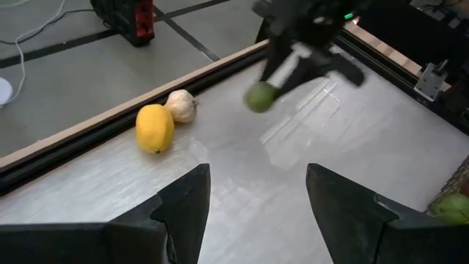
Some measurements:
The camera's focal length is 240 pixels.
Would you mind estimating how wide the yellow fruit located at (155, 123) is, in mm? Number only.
46
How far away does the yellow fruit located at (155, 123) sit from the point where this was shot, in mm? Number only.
292
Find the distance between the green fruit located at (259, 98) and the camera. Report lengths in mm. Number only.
310
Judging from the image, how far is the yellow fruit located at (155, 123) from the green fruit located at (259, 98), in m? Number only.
0.135
